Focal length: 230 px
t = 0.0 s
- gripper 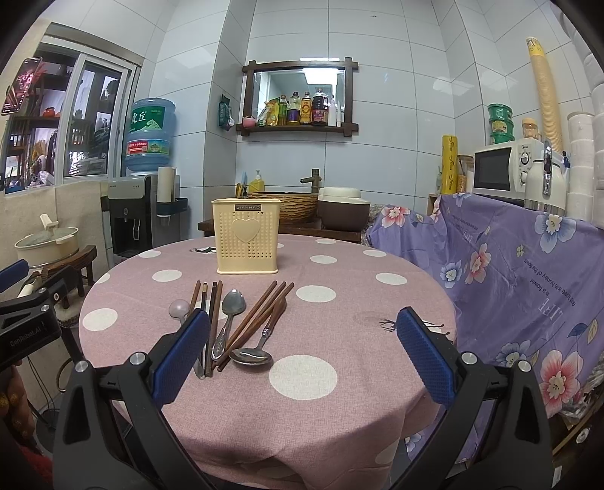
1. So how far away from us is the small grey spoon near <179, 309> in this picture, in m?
0.30 metres.
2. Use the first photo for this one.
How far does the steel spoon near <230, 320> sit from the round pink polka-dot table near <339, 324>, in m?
0.16 metres.
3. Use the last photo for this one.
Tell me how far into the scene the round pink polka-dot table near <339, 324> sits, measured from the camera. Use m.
0.32 metres.
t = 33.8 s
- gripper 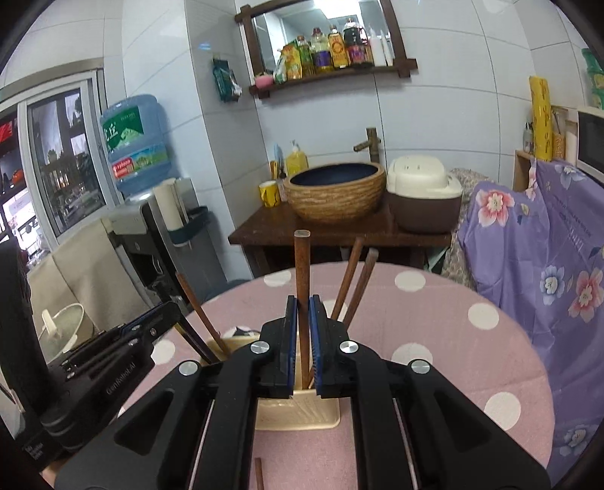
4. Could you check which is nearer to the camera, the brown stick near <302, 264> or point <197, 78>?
The brown stick near <302, 264>.
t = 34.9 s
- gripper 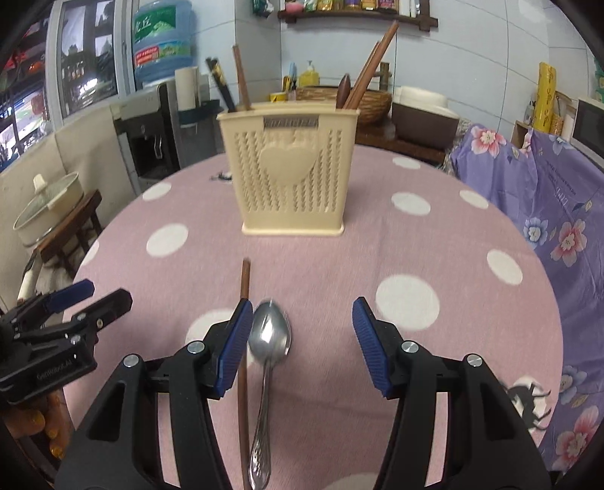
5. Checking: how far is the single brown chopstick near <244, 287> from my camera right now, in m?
0.23 metres.
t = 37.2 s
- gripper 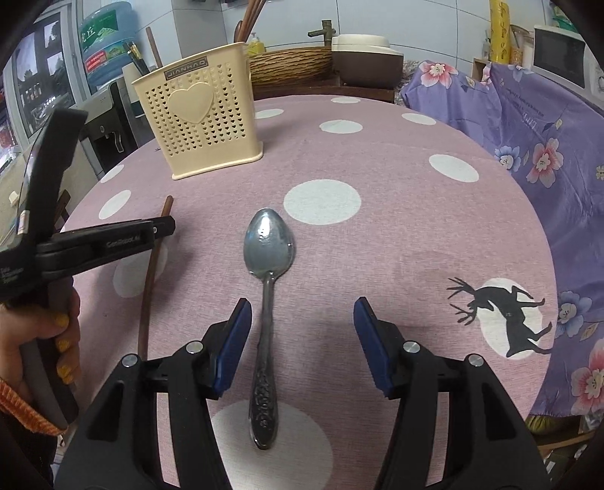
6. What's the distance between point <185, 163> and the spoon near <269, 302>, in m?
0.23 metres.
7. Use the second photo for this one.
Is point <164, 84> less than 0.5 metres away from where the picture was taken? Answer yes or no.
No.
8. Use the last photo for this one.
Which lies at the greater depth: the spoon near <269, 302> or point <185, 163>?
Point <185, 163>.
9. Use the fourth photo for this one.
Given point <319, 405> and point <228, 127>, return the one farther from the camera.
Point <228, 127>.
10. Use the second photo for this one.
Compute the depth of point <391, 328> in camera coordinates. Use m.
0.37 metres.
